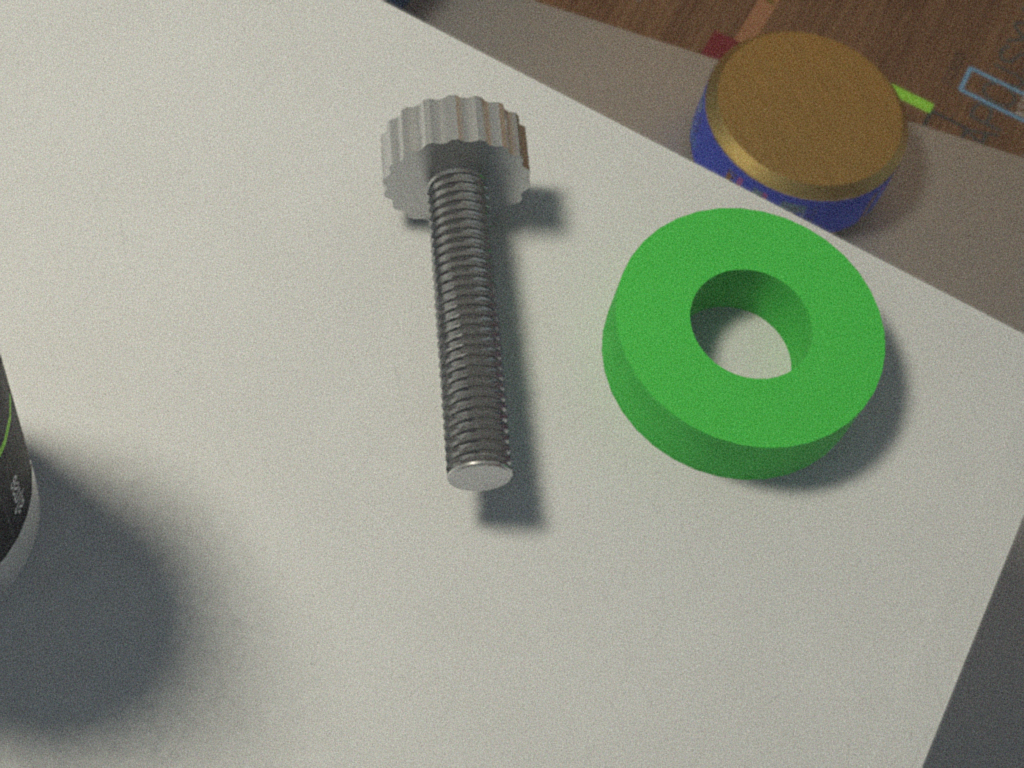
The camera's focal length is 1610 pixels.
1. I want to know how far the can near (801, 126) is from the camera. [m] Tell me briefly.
I'd estimate 0.644 m.
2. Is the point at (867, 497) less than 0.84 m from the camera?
yep
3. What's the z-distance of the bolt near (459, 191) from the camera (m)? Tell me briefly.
About 0.403 m.
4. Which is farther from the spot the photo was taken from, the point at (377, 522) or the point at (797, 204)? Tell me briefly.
The point at (797, 204) is deeper.
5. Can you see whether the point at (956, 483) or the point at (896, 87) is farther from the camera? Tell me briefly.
I'd go with the point at (896, 87).
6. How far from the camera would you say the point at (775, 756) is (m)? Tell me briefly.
Maybe 0.374 m.
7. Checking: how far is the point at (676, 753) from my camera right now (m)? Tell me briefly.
About 0.371 m.
